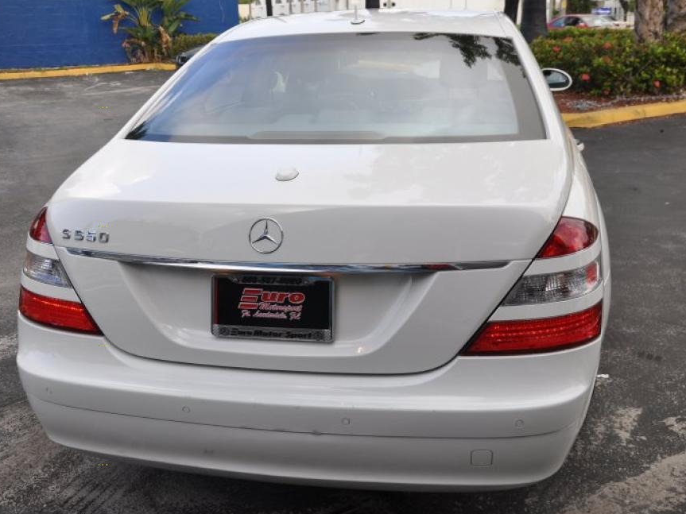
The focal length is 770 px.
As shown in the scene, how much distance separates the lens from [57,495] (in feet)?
9.03

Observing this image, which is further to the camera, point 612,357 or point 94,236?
point 612,357

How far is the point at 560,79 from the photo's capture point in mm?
4200

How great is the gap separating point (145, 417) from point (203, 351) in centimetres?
25

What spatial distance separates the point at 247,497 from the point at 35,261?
1.09m

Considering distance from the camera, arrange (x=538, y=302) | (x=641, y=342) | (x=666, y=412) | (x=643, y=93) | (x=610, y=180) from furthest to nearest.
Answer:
1. (x=643, y=93)
2. (x=610, y=180)
3. (x=641, y=342)
4. (x=666, y=412)
5. (x=538, y=302)

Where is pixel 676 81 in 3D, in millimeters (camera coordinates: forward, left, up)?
(11081, -4792, 2527)

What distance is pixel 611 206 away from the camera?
6405mm

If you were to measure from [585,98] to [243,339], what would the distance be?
1016cm

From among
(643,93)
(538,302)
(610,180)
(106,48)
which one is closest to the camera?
(538,302)

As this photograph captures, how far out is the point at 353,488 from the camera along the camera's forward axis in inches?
84.5

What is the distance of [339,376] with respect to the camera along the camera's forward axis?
2076 millimetres

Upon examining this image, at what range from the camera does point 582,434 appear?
309 centimetres

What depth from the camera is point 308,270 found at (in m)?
2.00

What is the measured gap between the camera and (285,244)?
2008 millimetres

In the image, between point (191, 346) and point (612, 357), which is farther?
point (612, 357)

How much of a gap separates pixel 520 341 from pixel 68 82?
1806 cm

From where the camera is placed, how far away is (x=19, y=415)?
332 cm

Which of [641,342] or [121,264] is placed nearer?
[121,264]

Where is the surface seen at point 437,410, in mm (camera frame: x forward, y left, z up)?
(2015, -246, -400)

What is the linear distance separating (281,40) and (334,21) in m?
0.30

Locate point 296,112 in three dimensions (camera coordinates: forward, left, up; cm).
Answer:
(283, 17, 53)

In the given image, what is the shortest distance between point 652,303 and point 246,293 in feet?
10.1
